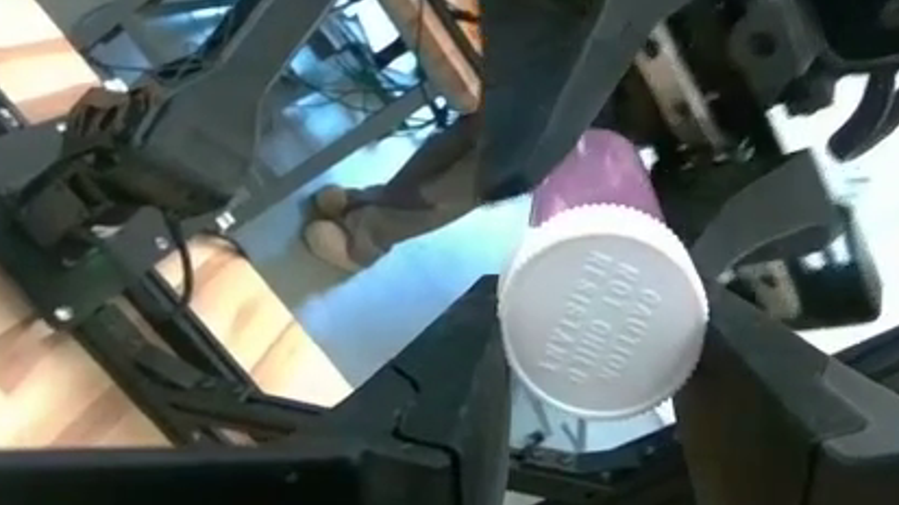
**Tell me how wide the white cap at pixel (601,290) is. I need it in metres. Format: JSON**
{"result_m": 0.025}

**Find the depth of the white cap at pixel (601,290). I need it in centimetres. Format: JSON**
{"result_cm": 8.4}

